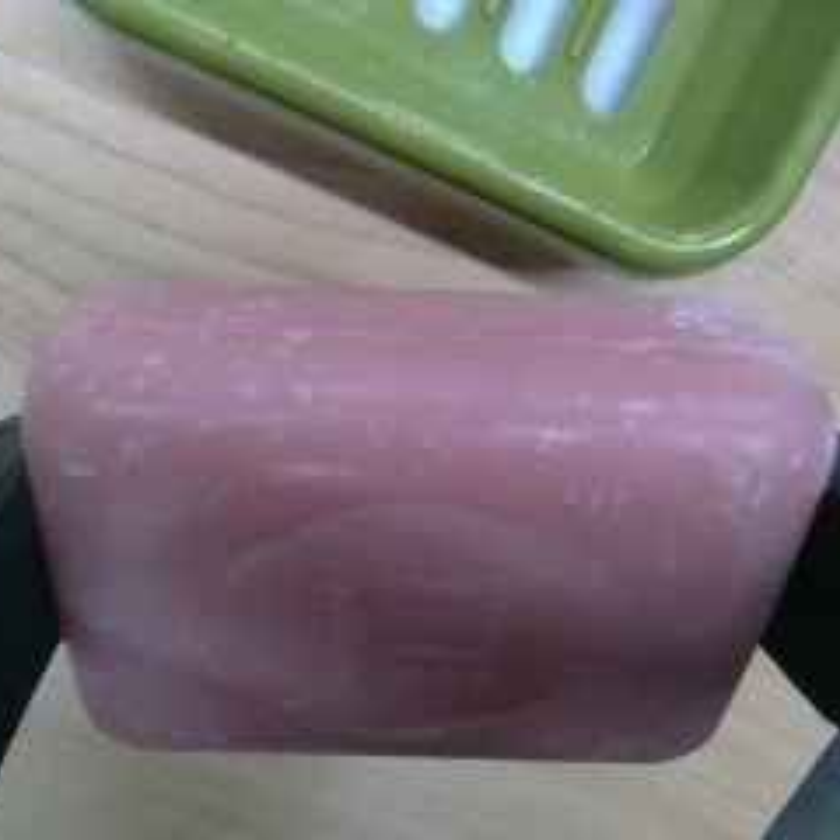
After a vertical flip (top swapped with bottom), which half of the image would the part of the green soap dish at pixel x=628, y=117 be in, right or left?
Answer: Right
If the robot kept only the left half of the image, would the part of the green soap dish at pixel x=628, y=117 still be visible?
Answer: No
